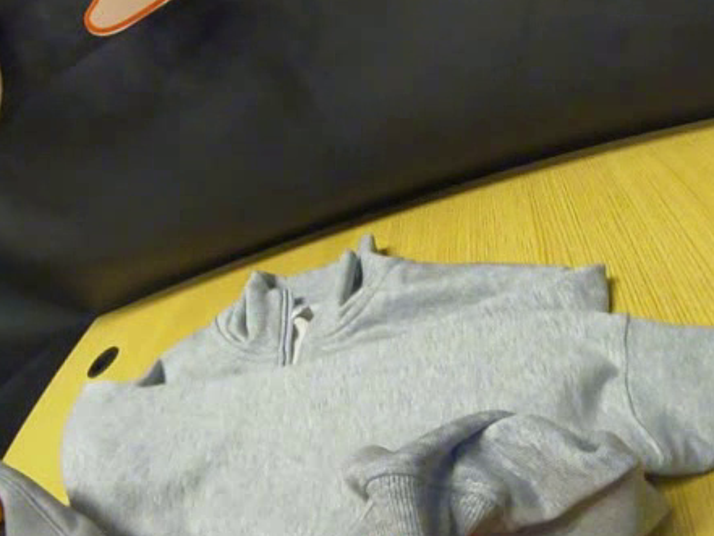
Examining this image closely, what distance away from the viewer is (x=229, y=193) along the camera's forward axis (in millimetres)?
527

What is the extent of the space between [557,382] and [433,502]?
11.2 centimetres

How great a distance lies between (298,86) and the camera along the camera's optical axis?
456mm

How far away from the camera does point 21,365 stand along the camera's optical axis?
614mm

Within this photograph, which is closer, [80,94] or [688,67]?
[688,67]

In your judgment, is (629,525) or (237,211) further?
(237,211)

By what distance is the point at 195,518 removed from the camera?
0.24 metres

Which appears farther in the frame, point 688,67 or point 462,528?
point 688,67

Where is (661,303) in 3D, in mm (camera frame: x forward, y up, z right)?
(255, -19, 169)

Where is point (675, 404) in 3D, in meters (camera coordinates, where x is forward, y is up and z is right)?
(0.187, -0.065, 0.137)

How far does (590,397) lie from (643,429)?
0.03 meters

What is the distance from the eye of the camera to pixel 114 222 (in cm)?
56.1

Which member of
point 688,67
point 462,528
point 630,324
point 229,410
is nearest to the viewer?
point 462,528

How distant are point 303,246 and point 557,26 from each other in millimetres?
343

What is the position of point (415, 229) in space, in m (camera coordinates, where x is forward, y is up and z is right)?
(0.459, 0.040, 0.051)

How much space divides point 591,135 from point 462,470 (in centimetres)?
41.0

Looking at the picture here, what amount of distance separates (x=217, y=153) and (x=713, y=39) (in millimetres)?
492

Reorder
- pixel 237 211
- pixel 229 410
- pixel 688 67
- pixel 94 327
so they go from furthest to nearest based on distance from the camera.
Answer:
1. pixel 94 327
2. pixel 237 211
3. pixel 688 67
4. pixel 229 410

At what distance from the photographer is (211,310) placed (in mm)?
504

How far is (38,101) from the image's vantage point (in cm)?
47.9

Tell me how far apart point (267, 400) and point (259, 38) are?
1.167 ft

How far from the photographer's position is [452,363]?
0.26m

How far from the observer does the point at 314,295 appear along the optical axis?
0.41 m
